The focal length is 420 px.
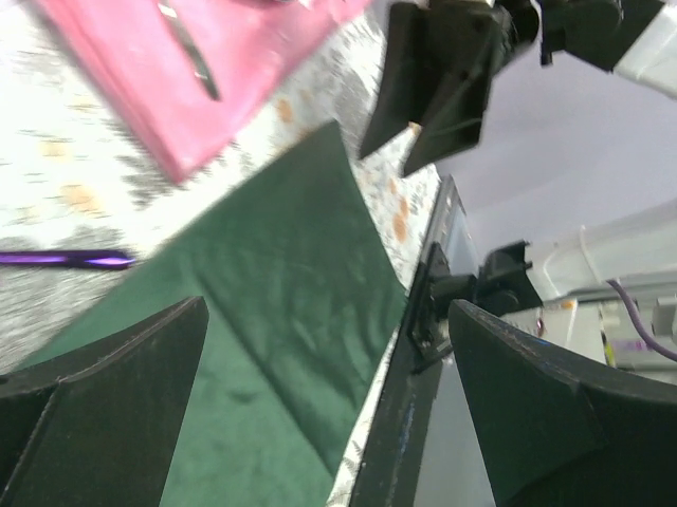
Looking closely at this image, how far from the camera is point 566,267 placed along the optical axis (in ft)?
1.551

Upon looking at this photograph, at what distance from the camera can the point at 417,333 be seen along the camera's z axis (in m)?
0.533

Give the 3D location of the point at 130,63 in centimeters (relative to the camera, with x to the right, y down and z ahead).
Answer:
(-11.5, -11.2, 23.7)

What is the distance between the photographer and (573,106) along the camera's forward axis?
63.5 cm

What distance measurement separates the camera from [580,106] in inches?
24.90

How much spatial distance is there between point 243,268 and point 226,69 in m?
0.152

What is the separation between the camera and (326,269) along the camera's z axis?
15.33 inches

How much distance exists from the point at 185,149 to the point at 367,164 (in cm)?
28.5

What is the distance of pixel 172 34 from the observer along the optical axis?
270 millimetres

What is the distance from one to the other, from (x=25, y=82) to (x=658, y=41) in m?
0.428

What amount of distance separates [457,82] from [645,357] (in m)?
3.171

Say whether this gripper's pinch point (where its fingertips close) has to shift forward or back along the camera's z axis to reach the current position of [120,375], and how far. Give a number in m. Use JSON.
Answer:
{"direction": "back", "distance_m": 0.060}

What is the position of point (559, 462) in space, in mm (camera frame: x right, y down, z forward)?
(44, 39, 78)

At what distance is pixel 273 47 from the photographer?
35.3 cm

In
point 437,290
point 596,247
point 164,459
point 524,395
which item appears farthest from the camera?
point 437,290

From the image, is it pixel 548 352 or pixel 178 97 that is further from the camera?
pixel 178 97

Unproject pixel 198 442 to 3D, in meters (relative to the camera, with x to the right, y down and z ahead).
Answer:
(-0.078, 0.109, 0.244)

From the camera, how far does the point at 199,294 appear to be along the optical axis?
0.262 meters

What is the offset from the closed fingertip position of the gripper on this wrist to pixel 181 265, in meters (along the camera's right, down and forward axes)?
(-0.090, -0.013, 0.105)

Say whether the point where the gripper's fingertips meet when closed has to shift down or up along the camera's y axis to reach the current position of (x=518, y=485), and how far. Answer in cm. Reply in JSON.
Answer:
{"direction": "down", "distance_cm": 3.5}

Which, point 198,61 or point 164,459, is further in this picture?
point 198,61

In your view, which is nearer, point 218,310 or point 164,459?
point 164,459

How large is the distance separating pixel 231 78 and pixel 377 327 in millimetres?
284

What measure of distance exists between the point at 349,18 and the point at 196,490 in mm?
526

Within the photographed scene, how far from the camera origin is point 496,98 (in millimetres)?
662

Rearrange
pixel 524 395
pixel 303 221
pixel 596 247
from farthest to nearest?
pixel 596 247
pixel 303 221
pixel 524 395

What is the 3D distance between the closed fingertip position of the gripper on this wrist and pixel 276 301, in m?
0.179
